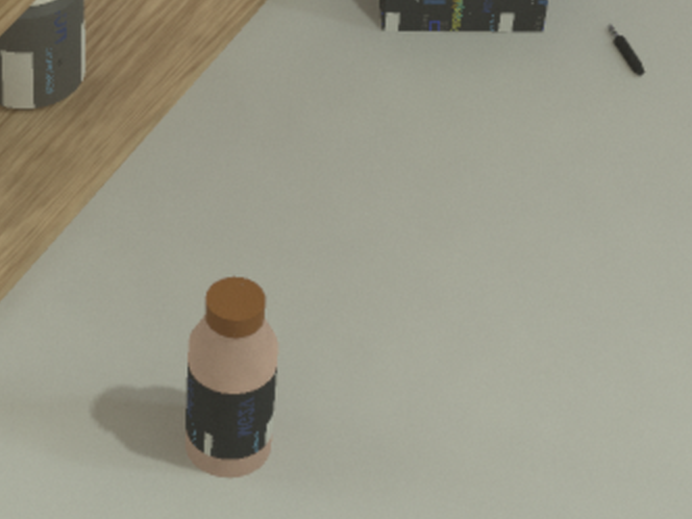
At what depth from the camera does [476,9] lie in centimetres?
156.2

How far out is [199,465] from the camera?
1.317 m

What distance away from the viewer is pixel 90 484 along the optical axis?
1306mm

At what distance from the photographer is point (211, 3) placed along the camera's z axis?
156.5 cm

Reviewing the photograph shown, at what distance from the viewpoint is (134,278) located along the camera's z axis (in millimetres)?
1410

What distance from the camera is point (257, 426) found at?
1.293 m

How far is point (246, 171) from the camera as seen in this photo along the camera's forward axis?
1476 mm

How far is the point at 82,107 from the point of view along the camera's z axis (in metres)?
1.491

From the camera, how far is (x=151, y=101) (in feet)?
4.917
